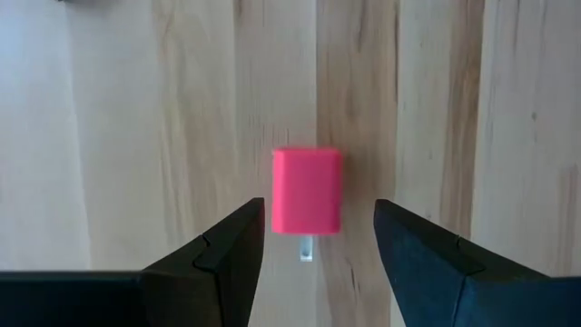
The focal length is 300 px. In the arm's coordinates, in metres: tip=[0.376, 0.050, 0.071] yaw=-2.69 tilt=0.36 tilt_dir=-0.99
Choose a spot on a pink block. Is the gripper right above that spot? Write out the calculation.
Pink block: pixel (307, 190)
Going straight down, the gripper lands at: (317, 208)
Offset right in the image ~ -0.005 m
Offset up in the image ~ 0.008 m
Image right, in the arm's axes = (cos(yaw), sin(yaw)) = (cos(-2.69), sin(-2.69)) = (-0.900, -0.436)
Image up, in the arm's axes = (-sin(yaw), cos(yaw)) = (0.436, -0.900)
Move = offset right * image right + offset up * image up = -0.005 * (-0.900, -0.436) + 0.008 * (0.436, -0.900) = (0.008, -0.005) m
New position = tip + move = (0.376, 0.050) + (0.008, -0.005) = (0.384, 0.045) m
Length of the move = sqrt(0.008**2 + (-0.005)**2) = 0.009 m
Lined up (within 0.02 m)? 0.009 < 0.02, so yes
